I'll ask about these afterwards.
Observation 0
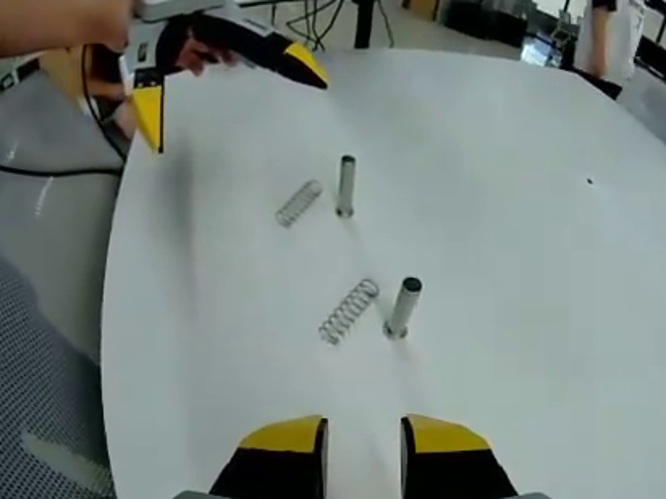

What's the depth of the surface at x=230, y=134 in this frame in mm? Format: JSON {"value_mm": 393}
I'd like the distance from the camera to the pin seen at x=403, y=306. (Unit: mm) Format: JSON {"value_mm": 197}
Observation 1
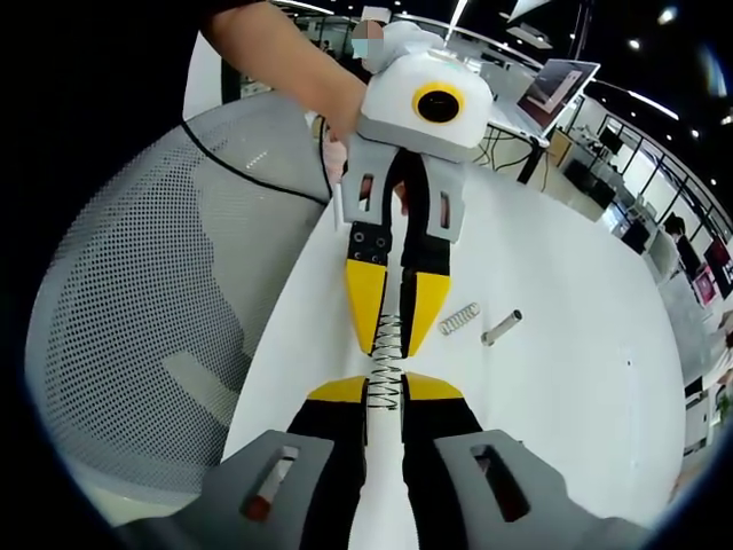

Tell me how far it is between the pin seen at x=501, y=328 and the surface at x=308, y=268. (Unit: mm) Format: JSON {"value_mm": 211}
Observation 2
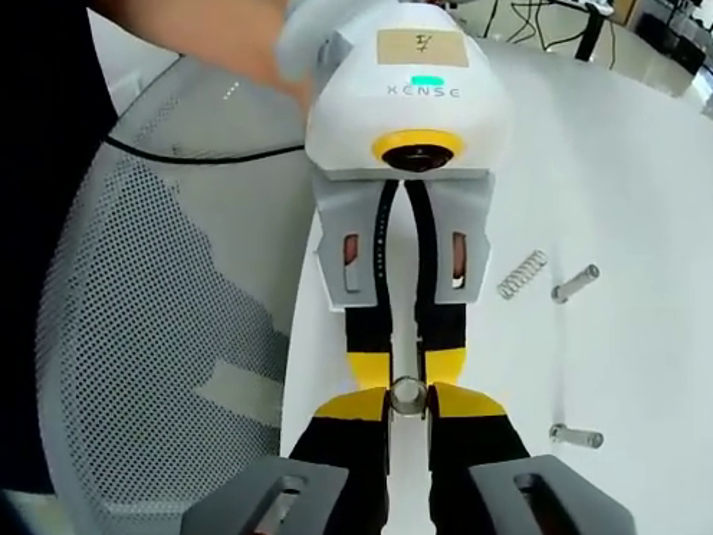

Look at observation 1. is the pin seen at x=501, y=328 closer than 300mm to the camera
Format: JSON {"value": true}
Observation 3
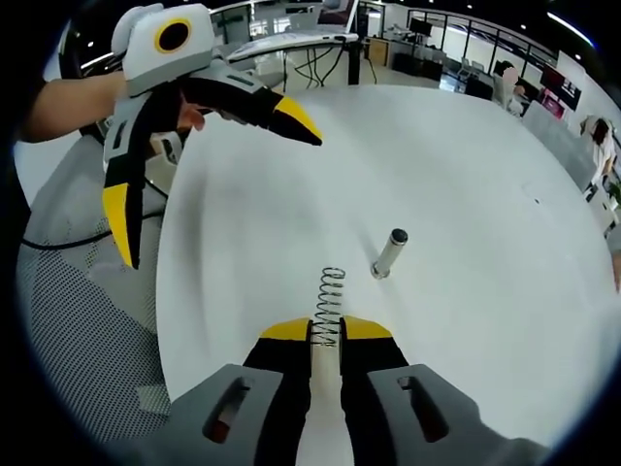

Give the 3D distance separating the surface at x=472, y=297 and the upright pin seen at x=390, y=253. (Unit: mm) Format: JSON {"value_mm": 109}
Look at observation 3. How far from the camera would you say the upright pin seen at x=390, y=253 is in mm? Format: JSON {"value_mm": 135}
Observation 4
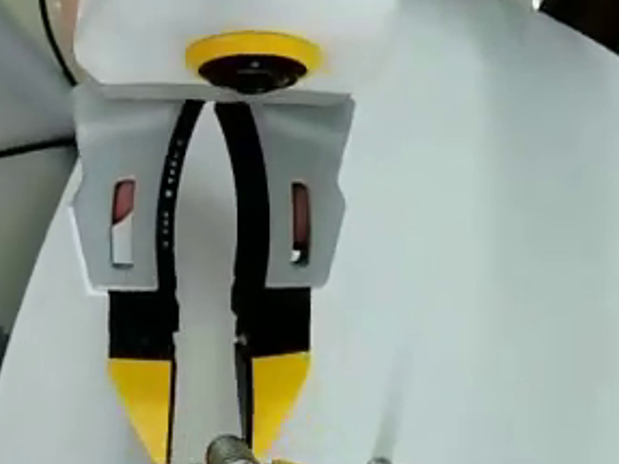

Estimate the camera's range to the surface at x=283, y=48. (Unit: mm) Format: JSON {"value_mm": 77}
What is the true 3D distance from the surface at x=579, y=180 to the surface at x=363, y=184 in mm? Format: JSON {"value_mm": 208}
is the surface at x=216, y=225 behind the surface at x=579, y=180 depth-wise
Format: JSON {"value": false}
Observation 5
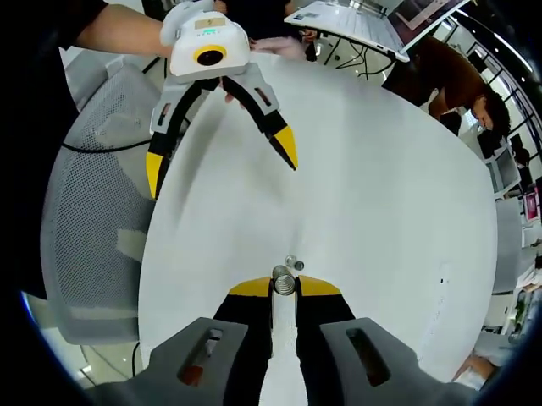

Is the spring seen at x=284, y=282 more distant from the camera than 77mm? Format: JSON {"value": true}
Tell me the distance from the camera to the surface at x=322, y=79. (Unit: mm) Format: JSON {"value_mm": 349}
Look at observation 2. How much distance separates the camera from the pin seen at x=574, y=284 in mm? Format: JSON {"value_mm": 186}
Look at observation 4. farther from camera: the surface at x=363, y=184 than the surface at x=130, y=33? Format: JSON {"value": true}
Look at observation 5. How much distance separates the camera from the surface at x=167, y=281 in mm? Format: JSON {"value_mm": 208}
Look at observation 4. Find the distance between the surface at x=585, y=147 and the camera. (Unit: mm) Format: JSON {"value_mm": 367}
